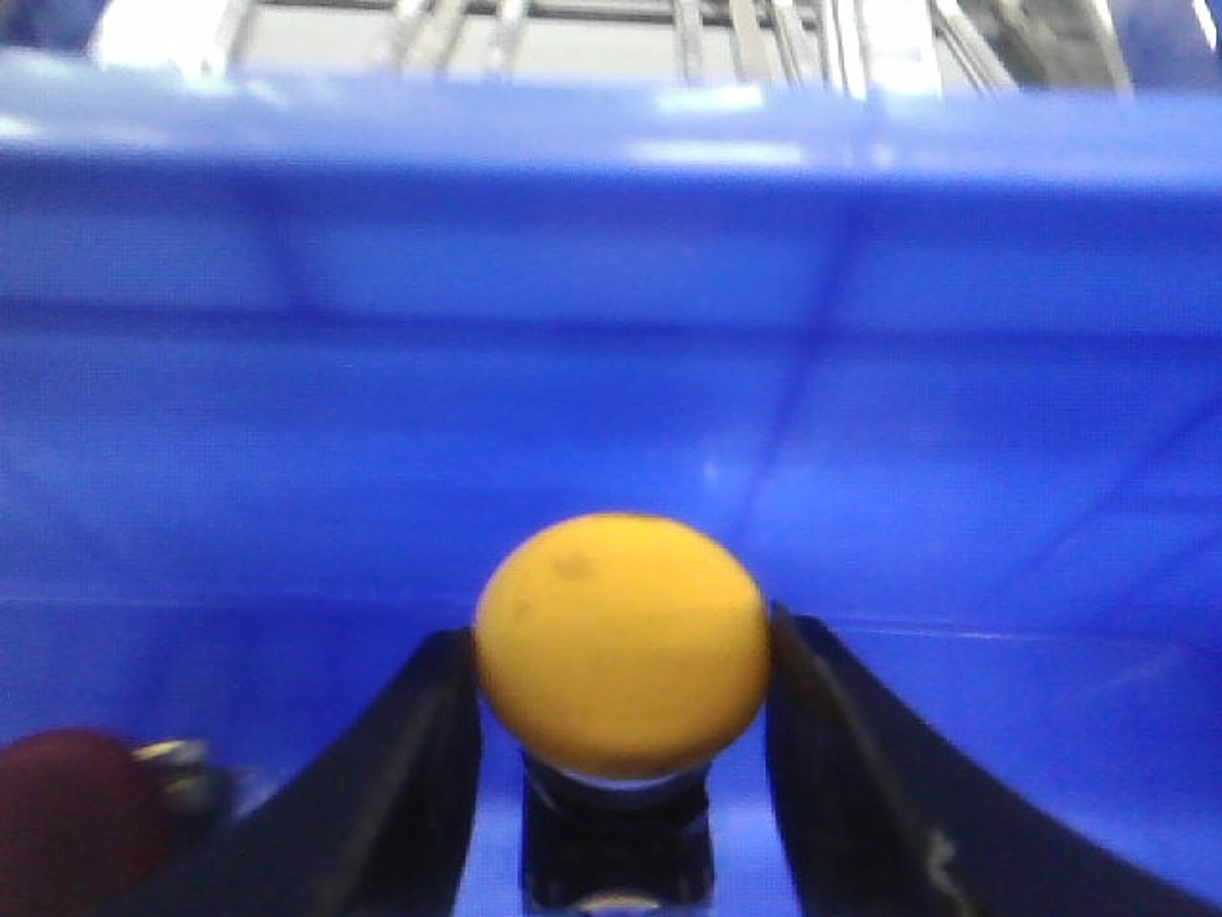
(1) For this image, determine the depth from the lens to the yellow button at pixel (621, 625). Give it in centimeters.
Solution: Maybe 10.5 cm.
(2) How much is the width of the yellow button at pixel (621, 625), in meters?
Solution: Probably around 0.034 m.
